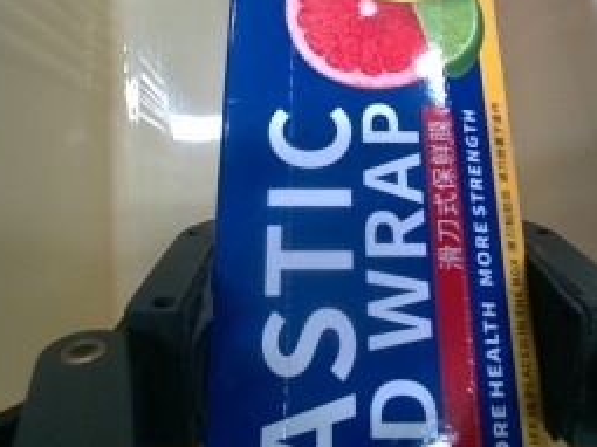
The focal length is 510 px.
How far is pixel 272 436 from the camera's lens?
3.10 inches

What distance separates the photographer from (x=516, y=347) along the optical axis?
82 millimetres

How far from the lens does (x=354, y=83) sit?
3.73 inches

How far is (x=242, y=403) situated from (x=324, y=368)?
0.01 m

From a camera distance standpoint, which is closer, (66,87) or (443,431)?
(443,431)

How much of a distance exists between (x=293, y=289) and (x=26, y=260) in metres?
0.11

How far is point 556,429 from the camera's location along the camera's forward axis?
7.8cm

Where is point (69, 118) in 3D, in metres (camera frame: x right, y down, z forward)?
(-0.086, -0.039, 0.192)

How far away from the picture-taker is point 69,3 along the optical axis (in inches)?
7.63

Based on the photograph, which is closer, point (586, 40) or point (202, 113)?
point (586, 40)

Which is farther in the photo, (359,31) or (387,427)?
(359,31)

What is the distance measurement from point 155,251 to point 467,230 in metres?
0.19

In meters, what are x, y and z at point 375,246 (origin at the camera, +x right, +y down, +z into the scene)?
(0.013, 0.004, 0.086)

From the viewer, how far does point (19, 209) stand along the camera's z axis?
153 mm

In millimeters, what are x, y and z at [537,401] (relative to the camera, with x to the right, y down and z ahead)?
(39, 29, 81)

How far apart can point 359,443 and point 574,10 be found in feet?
0.38

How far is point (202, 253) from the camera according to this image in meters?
0.09

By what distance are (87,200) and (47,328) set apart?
6.0 centimetres

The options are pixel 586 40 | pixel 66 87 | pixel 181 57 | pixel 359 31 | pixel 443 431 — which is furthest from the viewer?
pixel 181 57

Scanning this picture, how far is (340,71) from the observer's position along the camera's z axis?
0.10m

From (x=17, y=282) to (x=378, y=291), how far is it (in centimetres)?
11.7

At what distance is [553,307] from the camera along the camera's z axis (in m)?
0.08

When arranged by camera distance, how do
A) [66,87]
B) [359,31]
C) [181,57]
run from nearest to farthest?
[359,31] → [66,87] → [181,57]
